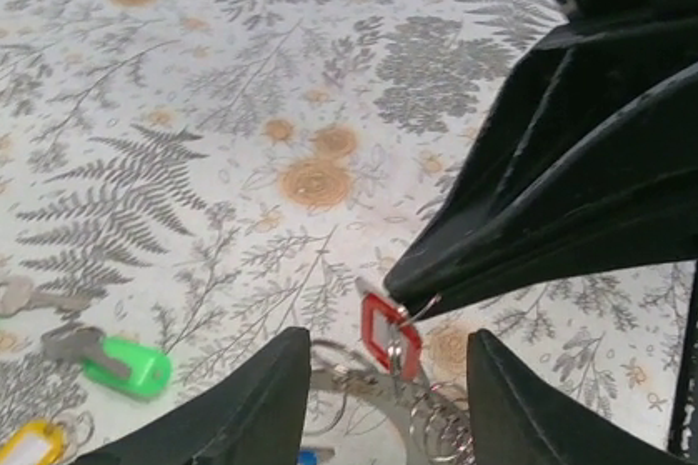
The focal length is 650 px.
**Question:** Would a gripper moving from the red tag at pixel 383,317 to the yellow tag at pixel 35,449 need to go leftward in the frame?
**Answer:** yes

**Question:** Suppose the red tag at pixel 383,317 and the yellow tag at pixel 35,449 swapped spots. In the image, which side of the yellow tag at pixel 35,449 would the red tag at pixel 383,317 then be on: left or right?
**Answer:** left

